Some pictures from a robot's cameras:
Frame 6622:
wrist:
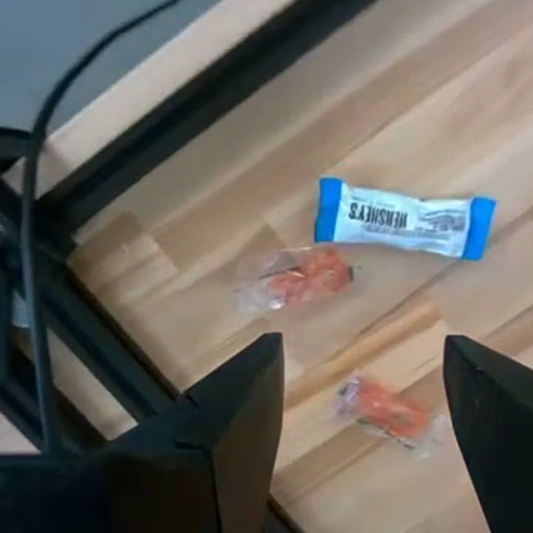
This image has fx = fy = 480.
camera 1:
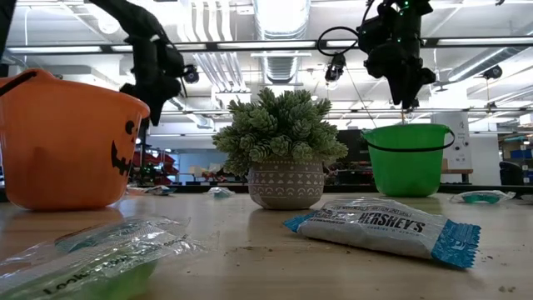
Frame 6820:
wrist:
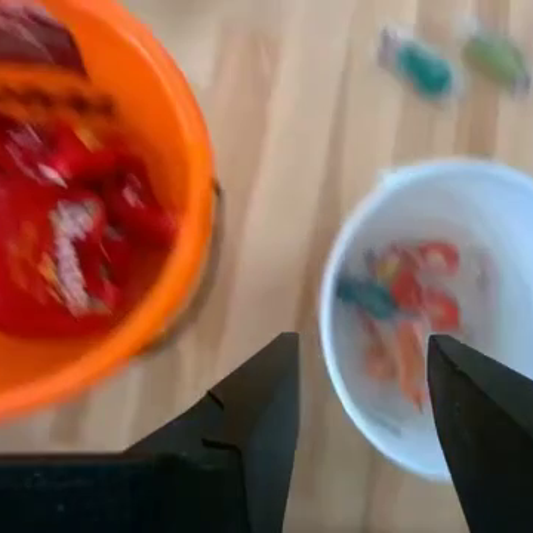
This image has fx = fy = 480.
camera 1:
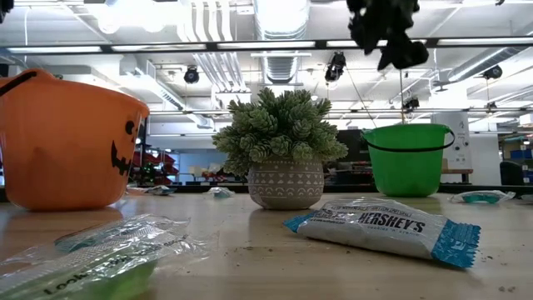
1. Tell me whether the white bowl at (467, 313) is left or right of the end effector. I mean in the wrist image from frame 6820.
right
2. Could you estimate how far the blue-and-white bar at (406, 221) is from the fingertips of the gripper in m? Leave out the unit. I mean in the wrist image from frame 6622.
0.147
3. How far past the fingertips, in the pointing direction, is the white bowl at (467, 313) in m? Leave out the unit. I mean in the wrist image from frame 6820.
0.176
